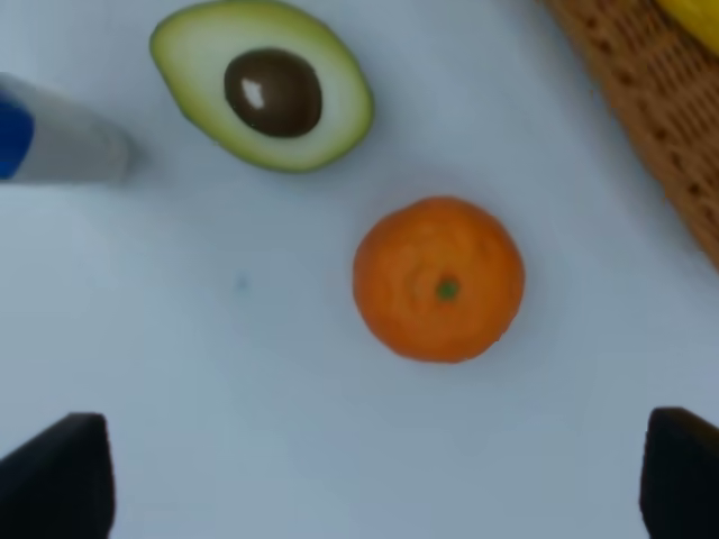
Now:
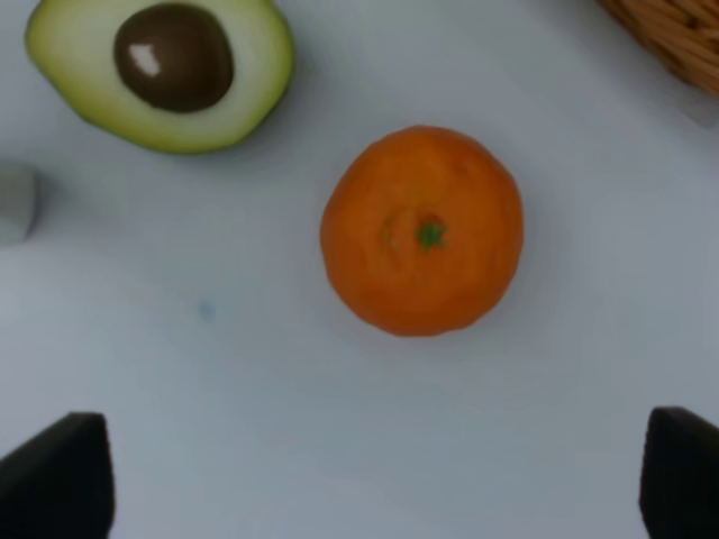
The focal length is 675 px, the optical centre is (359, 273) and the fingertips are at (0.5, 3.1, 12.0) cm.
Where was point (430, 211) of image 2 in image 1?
[452, 272]
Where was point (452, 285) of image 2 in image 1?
[452, 334]
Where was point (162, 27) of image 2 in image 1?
[271, 72]
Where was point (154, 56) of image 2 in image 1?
[261, 94]
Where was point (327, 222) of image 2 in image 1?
[364, 252]
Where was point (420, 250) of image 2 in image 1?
[436, 300]
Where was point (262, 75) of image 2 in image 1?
[342, 125]
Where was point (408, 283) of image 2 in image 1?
[421, 322]
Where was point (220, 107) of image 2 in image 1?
[302, 140]
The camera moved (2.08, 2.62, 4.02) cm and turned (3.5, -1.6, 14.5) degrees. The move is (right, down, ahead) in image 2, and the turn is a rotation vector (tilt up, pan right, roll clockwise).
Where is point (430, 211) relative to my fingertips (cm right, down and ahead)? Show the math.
In image 1: (452, 272)
Lens distortion: small
With the camera's turn undone = (452, 272) rotated by (-3.5, 1.6, -14.5) degrees = (473, 287)
Disparity in y = 287 − 211 = 76 px
Pixels from centre = 287 − 273 = 14 px
Depth = (focal length × move down − pixels from centre × move ahead) ÷ disparity = (675 × 2.62 − 14 × 4.02) ÷ 76 = (1768.5 − 56.28) ÷ 76 = 1712.22 ÷ 76 = 22.5 cm
Right of the camera = (x − centre x) × depth ÷ focal length = (430 − 359) × 22.5 ÷ 675 = 2.4 cm
Down from the camera = (y − centre y) × depth ÷ focal length = (211 − 273) × 22.5 ÷ 675 = -2.1 cm
Offset = (right, down, depth) − fingertips = (2.4, -2.1, 22.5) − (0.5, 3.1, 12.0) = (1.9, -5.2, 10.5) cm
Between the fingers? no
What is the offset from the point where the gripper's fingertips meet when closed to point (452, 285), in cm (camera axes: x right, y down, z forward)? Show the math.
In image 1: (452, 334)
Lens distortion: small
With the camera's turn undone = (452, 334) rotated by (-3.5, 1.6, -14.5) degrees = (489, 348)
Disparity in y = 348 − 285 = 63 px
Pixels from centre = 348 − 273 = 75 px
Depth = (focal length × move down − pixels from centre × move ahead) ÷ disparity = (675 × 2.62 − 75 × 4.02) ÷ 63 = (1768.5 − 301.5) ÷ 63 = 1467 ÷ 63 = 23.3 cm
Right of the camera = (x − centre x) × depth ÷ focal length = (452 − 359) × 23.3 ÷ 675 = 3.2 cm
Down from the camera = (y − centre y) × depth ÷ focal length = (285 − 273) × 23.3 ÷ 675 = 0.4 cm
Offset = (right, down, depth) − fingertips = (3.2, 0.4, 23.3) − (0.5, 3.1, 12.0) = (2.7, -2.7, 11.3) cm
Between the fingers? no
